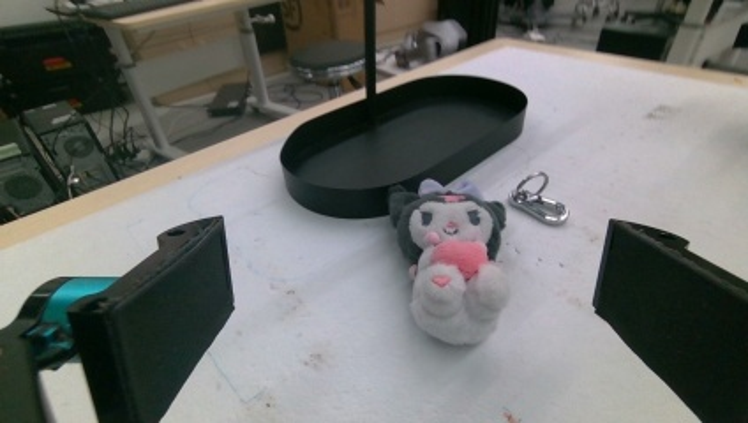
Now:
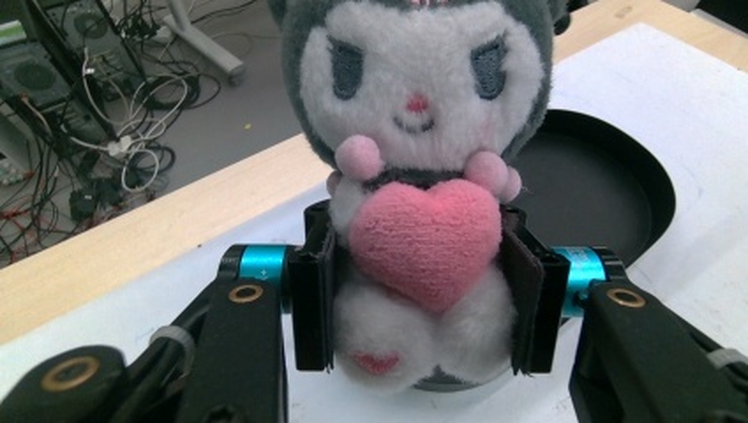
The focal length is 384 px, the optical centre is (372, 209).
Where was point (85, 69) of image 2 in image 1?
[70, 180]
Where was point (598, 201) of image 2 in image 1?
[483, 120]
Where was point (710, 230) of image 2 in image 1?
[564, 123]
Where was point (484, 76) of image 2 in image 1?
moved
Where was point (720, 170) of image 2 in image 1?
[568, 98]
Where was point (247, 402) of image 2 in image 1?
on the gripper
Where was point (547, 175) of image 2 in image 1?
[444, 113]
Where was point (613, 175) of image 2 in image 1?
[492, 108]
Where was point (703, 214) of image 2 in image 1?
[558, 117]
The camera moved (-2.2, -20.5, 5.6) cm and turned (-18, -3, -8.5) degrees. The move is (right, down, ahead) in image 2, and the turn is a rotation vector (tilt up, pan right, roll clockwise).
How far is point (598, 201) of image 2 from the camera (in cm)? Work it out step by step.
Same point in image 1: (483, 120)
Lens distortion: small
With the camera's turn undone = (483, 120) rotated by (18, 3, 8.5) degrees = (545, -2)
Disparity in y = -2 − 201 = -203 px
Pixels from centre = -2 − 209 = -211 px
Depth = (focal length × move down − pixels from centre × move ahead) / disparity = (384 × (-20.5) − (-211) × 5.6) / (-203) = (-7872 − (-1181.6)) / (-203) = -6690.4 / (-203) = 33.0 cm
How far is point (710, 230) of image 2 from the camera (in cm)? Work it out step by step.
Same point in image 1: (564, 123)
Lens distortion: small
With the camera's turn undone = (564, 123) rotated by (18, 3, 8.5) degrees = (638, 15)
Disparity in y = 15 − 230 = -215 px
Pixels from centre = 15 − 209 = -194 px
Depth = (focal length × move down − pixels from centre × move ahead) / disparity = (384 × (-20.5) − (-194) × 5.6) / (-215) = (-7872 − (-1086.4)) / (-215) = -6785.6 / (-215) = 31.6 cm
